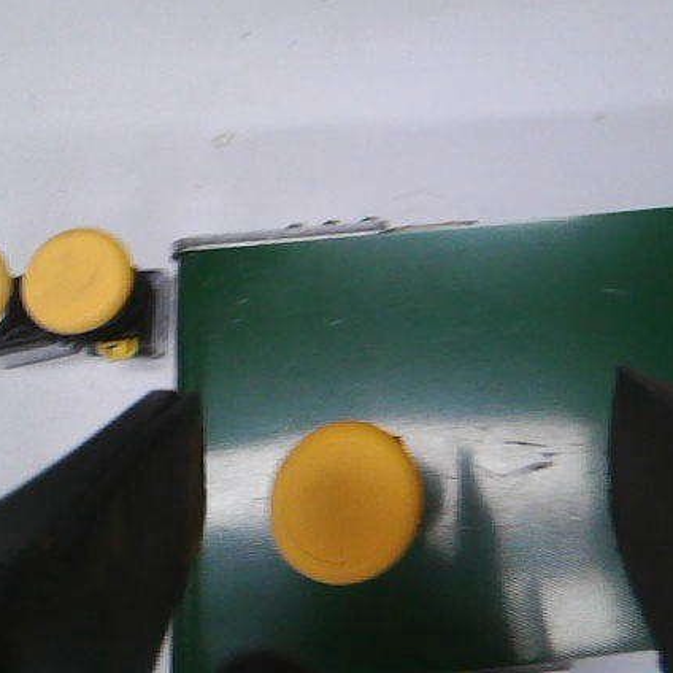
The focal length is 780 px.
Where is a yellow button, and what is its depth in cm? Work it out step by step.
Location: (346, 499)
Opposite edges: (347, 421), (347, 583)
Apparent size = 583 − 421 = 162 px
Real size ≈ 4.0 cm
Distance from the camera = focal length × real size / apparent size = 780 × 4.0 / 162 = 19.3 cm
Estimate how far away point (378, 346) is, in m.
0.273
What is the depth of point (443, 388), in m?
0.270
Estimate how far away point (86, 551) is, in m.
0.078
